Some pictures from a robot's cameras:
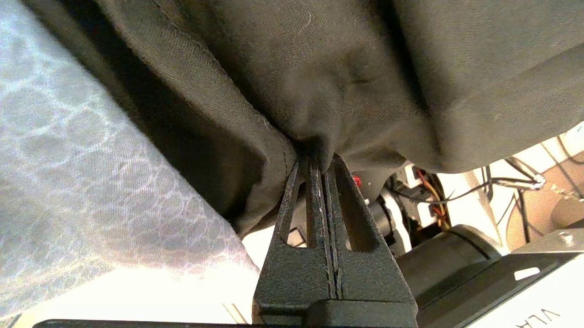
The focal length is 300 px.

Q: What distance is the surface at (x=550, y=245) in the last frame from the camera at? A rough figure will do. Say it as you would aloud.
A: Twenty-eight centimetres.
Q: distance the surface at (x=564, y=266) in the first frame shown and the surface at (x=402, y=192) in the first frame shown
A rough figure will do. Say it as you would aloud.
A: Thirty-five centimetres.
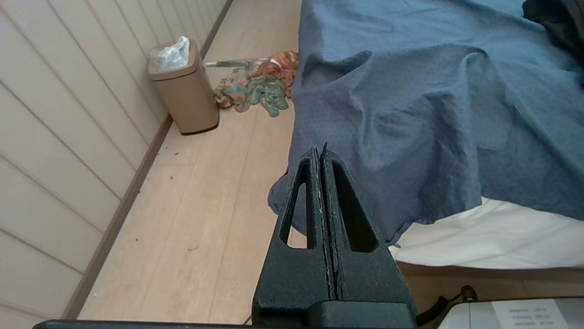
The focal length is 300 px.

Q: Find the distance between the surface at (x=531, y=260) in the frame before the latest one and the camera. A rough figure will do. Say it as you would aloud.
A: Twenty-eight centimetres.
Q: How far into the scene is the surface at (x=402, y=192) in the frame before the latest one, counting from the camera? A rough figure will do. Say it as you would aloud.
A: Sixty centimetres.
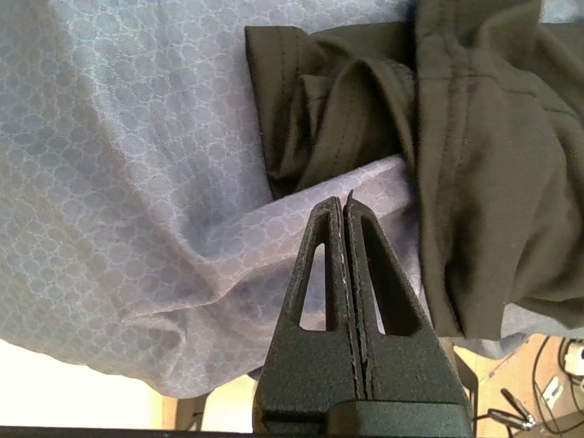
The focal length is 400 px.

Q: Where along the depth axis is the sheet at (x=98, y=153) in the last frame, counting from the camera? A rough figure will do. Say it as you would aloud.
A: Fifteen centimetres.
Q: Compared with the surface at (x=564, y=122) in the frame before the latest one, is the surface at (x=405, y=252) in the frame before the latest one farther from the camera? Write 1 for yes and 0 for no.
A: 1
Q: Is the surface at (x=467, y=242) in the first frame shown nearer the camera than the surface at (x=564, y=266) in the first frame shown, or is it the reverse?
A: The surface at (x=564, y=266) in the first frame shown.
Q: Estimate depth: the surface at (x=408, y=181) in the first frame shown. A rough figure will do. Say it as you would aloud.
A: Sixty-one centimetres.
